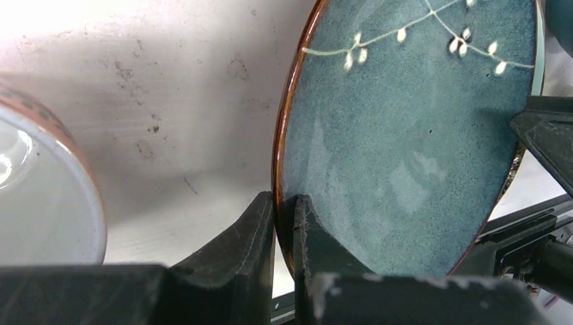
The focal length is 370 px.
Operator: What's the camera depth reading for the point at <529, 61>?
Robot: 9.5 inches
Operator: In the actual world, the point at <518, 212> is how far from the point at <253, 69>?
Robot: 14.2 inches
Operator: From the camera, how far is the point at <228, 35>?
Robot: 7.0 inches
